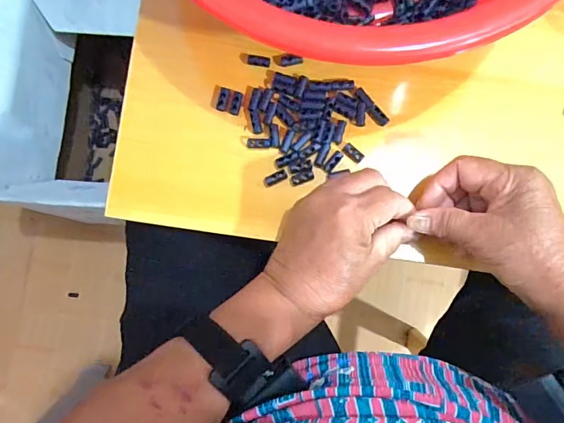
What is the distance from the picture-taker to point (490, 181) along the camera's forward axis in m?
0.283

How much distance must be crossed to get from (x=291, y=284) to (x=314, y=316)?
0.092ft

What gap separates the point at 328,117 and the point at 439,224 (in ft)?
0.411

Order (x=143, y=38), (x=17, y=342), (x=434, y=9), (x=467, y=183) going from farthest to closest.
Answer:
(x=17, y=342), (x=143, y=38), (x=434, y=9), (x=467, y=183)

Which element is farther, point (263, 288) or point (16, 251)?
point (16, 251)

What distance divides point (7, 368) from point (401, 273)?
2.654 ft

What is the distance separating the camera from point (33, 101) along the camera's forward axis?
68.3 cm

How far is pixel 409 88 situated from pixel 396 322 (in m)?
0.575

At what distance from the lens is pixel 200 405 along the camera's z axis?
252mm

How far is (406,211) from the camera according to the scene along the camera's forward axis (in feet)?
0.998

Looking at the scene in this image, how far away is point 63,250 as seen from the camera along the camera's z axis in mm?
847

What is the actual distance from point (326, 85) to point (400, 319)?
595 millimetres

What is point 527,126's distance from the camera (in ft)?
1.159

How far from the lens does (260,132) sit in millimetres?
350

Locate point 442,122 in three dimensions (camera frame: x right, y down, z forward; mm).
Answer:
(138, -75, 357)

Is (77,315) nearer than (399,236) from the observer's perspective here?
No

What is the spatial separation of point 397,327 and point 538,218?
59.9 cm

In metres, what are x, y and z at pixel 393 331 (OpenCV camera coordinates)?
(0.224, 0.241, 0.805)

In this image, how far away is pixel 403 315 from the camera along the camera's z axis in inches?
31.94

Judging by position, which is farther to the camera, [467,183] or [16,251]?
[16,251]

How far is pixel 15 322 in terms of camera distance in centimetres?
82.8

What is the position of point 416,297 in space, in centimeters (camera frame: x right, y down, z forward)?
(27.2, 17.4, 81.2)

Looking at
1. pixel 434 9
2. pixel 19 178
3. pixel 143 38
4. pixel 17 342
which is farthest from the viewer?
pixel 17 342
